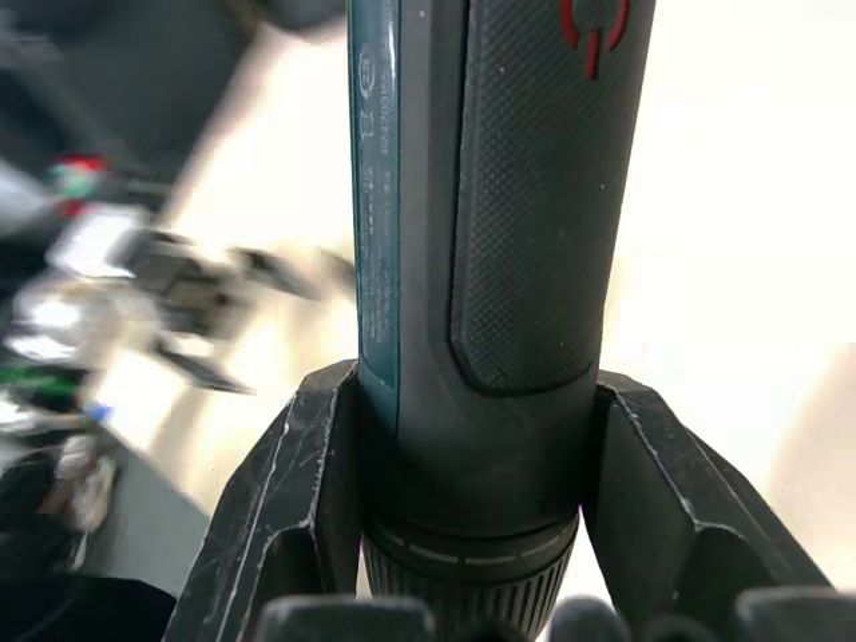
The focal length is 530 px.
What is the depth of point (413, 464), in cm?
7.2
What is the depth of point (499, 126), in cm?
5.6
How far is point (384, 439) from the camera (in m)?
0.073
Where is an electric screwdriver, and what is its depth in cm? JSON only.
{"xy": [495, 107], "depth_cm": 5.6}
